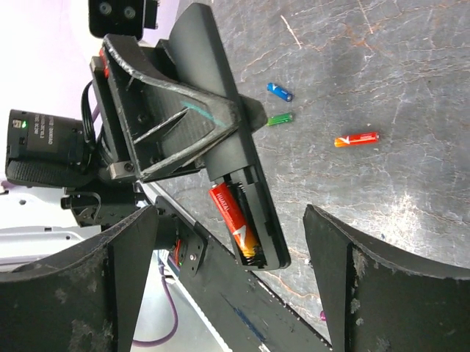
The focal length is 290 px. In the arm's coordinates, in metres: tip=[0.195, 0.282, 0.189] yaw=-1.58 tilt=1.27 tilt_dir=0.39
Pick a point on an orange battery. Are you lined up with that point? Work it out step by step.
Orange battery: pixel (364, 138)
Going straight down, the gripper lands at: (242, 212)
Gap right in the picture ≈ -0.003 m
Gap up in the picture ≈ 0.075 m
Picture right, in the arm's axes = (cos(yaw), sin(yaw)) = (cos(-1.58), sin(-1.58)) = (-0.009, -1.000)
Picture up, in the arm's axes = (-sin(yaw), cos(yaw)) = (1.000, -0.009)
Move = gap right * picture right + gap up * picture up = -0.003 * (-0.009, -1.000) + 0.075 * (1.000, -0.009) = (0.075, 0.002) m
Target = tip + move = (0.195, 0.282) + (0.075, 0.002) = (0.270, 0.284) m
Length of the move = sqrt(0.075^2 + 0.002^2) = 0.075 m
Lined up (within 0.02 m)? 0.075 >= 0.02, so no
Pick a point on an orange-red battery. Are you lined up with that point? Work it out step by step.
Orange-red battery: pixel (245, 238)
Going straight down, the gripper lands at: (242, 212)
Gap right in the picture ≈ -0.002 m
Gap up in the picture ≈ -0.014 m
Picture right, in the arm's axes = (cos(yaw), sin(yaw)) = (cos(-1.58), sin(-1.58)) = (-0.009, -1.000)
Picture up, in the arm's axes = (-sin(yaw), cos(yaw)) = (1.000, -0.009)
Move = gap right * picture right + gap up * picture up = -0.002 * (-0.009, -1.000) + (-0.014) * (1.000, -0.009) = (-0.014, 0.002) m
Target = tip + move = (0.195, 0.282) + (-0.014, 0.002) = (0.181, 0.284) m
Length of the move = sqrt((-0.014)^2 + 0.002^2) = 0.014 m
Lined up (within 0.02 m)? 0.014 < 0.02, so yes
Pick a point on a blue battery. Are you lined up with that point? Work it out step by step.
Blue battery: pixel (273, 88)
Going straight down, the gripper lands at: (242, 212)
Gap right in the picture ≈ -0.111 m, ignoring height (the point only appears right of the landing spot because of the viewpoint)
Gap up in the picture ≈ 0.170 m
Picture right, in the arm's axes = (cos(yaw), sin(yaw)) = (cos(-1.58), sin(-1.58)) = (-0.009, -1.000)
Picture up, in the arm's axes = (-sin(yaw), cos(yaw)) = (1.000, -0.009)
Move = gap right * picture right + gap up * picture up = -0.111 * (-0.009, -1.000) + 0.170 * (1.000, -0.009) = (0.171, 0.109) m
Target = tip + move = (0.195, 0.282) + (0.171, 0.109) = (0.366, 0.391) m
Length of the move = sqrt(0.171^2 + 0.109^2) = 0.203 m
Lined up (within 0.02 m)? 0.203 >= 0.02, so no
